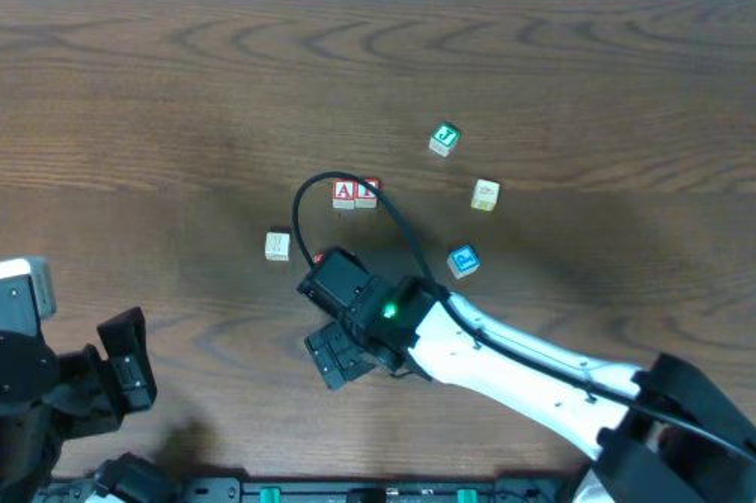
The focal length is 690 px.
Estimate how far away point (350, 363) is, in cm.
74.6
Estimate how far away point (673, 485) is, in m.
0.419
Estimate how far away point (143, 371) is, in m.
0.477
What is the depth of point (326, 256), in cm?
64.2
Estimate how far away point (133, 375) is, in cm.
47.5
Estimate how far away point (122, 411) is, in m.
0.475
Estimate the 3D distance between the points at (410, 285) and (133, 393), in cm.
24.5
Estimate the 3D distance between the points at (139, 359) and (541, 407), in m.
0.279
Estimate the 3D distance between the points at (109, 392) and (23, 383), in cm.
12.3
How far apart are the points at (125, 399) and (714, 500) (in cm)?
39.6
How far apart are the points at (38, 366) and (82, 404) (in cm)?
11.7
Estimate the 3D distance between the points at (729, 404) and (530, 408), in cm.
12.6
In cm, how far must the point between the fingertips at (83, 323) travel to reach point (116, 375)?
9.3
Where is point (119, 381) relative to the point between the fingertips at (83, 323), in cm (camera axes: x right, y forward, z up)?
5.2, -7.1, -3.1
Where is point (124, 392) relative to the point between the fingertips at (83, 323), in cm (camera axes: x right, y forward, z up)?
5.4, -6.7, -4.0
